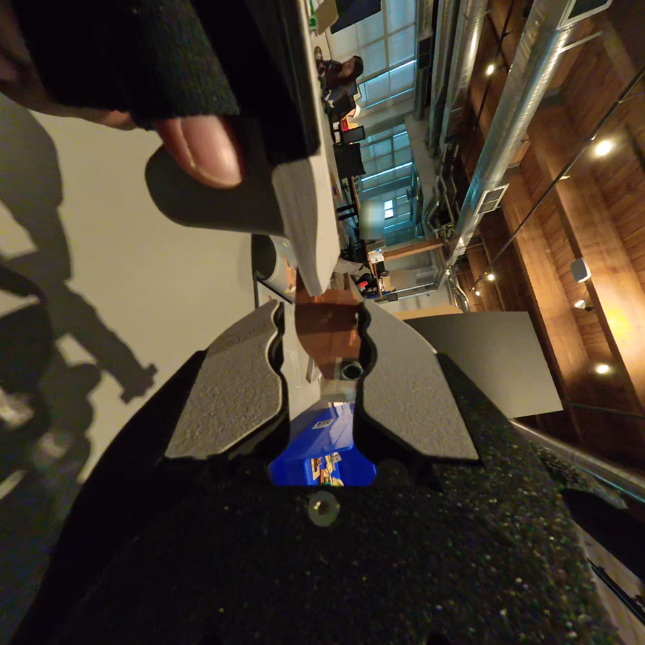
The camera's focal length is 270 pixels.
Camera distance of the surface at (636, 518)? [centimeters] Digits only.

271.2

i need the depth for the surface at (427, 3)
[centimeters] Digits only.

492.6

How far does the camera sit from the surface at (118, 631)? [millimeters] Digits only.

37

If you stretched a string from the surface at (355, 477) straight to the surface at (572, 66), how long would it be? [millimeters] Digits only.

4850

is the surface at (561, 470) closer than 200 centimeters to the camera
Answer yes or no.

no

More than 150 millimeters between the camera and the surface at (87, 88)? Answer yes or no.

no

